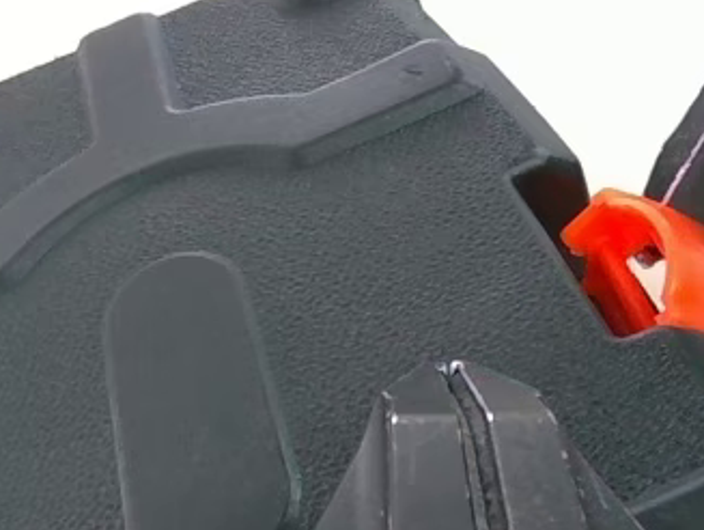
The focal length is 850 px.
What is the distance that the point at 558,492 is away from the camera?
0.216 feet

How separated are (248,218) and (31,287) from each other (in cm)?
4.2

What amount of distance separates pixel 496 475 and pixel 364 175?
92 millimetres

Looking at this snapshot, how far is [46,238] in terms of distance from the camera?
0.161m

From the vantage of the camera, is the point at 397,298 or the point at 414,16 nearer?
the point at 397,298

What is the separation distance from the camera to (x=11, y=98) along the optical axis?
199mm

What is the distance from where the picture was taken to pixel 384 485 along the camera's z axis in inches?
2.62

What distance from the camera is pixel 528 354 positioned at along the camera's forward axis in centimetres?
11.8

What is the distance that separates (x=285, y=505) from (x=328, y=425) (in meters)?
0.013

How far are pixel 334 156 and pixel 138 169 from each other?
0.037 m

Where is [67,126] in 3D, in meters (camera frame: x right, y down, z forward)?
(-0.060, -0.029, 0.186)

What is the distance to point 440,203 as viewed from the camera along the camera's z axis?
0.144m

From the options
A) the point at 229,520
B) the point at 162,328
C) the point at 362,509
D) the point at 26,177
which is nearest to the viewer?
the point at 362,509

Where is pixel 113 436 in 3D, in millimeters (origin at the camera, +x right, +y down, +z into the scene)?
(-37, 27, 130)

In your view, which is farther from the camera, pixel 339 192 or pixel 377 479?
pixel 339 192

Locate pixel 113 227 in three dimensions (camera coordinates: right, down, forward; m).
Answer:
(-0.044, -0.007, 0.161)

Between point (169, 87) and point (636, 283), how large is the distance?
105mm

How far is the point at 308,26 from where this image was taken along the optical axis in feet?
0.602

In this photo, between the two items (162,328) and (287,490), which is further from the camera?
(162,328)

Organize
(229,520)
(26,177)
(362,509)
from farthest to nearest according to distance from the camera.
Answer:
(26,177) → (229,520) → (362,509)

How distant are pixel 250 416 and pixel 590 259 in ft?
0.194

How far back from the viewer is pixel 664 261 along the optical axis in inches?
4.93

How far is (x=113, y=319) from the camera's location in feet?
0.479
